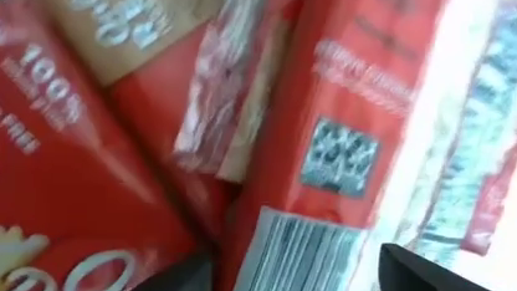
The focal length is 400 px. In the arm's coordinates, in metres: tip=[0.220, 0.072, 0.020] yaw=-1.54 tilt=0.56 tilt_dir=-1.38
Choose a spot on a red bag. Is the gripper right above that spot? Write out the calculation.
Red bag: pixel (302, 213)
Going straight down, the gripper lands at: (299, 257)
Error right in the picture ~ 0.001 m
Error up in the picture ~ 0.013 m
Picture right, in the arm's axes = (cos(yaw), sin(yaw)) = (cos(-1.54), sin(-1.54)) = (0.031, -1.000)
Picture up, in the arm's axes = (-sin(yaw), cos(yaw)) = (1.000, 0.031)
Move = error right * picture right + error up * picture up = 0.001 * (0.031, -1.000) + 0.013 * (1.000, 0.031) = (0.013, -0.001) m
Goal = tip + move = (0.220, 0.072) + (0.013, -0.001) = (0.233, 0.071) m
Length of the move = sqrt(0.013**2 + (-0.001)**2) = 0.013 m
Lined up (within 0.02 m)? 0.013 < 0.02, so yes
